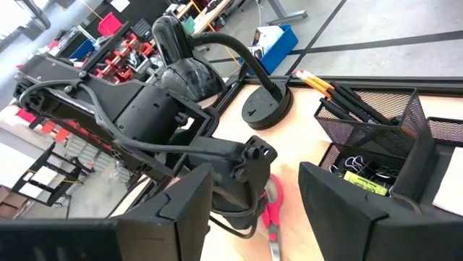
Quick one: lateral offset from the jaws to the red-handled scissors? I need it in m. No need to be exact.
0.06m right
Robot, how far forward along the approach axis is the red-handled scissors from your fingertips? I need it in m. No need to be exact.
0.23m
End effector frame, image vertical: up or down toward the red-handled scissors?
down
